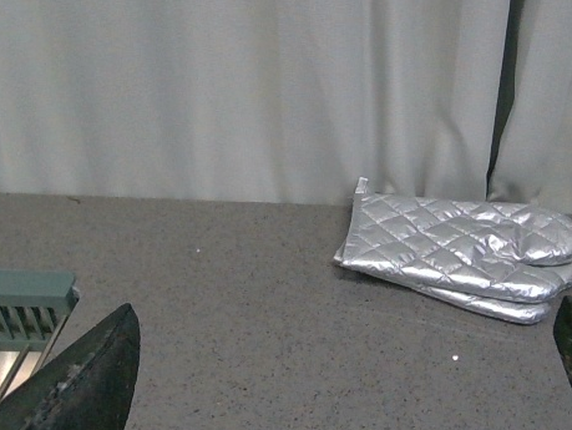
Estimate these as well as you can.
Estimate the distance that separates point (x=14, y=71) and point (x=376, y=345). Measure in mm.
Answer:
around 524mm
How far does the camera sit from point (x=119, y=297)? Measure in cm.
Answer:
around 50.7cm
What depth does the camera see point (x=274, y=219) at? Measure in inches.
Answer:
around 24.8in
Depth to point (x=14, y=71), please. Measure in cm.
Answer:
around 60.1cm
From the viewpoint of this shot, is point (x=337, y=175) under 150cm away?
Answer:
yes
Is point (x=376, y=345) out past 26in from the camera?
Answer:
no
